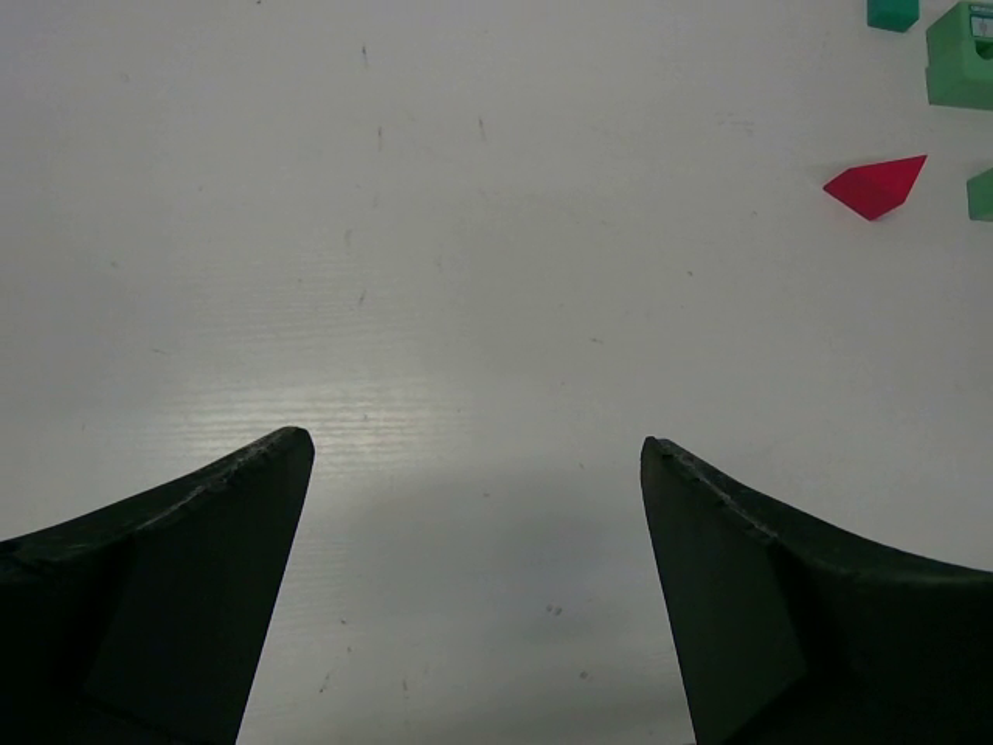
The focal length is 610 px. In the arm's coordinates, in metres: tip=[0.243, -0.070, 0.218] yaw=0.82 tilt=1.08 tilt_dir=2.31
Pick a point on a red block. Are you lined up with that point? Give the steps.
Red block: at (874, 190)
Where the gripper would land, going straight down: (434, 473)
Offset right in the picture: about 0.277 m
Offset up in the picture: about 0.184 m
Picture right, in the arm's axes = (cos(yaw), sin(yaw)) = (cos(0.82), sin(0.82)) = (0.682, 0.731)
Picture up, in the arm's axes = (-sin(yaw), cos(yaw)) = (-0.731, 0.682)
Move = offset right * picture right + offset up * picture up = 0.277 * (0.682, 0.731) + 0.184 * (-0.731, 0.682) = (0.054, 0.328) m
Target = tip + move = (0.243, -0.070) + (0.054, 0.328) = (0.297, 0.258) m
Distance to move = sqrt(0.054^2 + 0.328^2) = 0.332 m
Lined up (within 0.02 m)? 0.332 >= 0.02, so no
